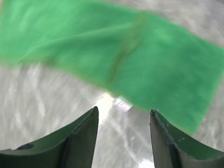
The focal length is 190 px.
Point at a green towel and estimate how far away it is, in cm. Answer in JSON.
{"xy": [112, 55], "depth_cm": 31.7}
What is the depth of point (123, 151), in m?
0.315
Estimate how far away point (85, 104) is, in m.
0.317
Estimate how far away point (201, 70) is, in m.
0.314
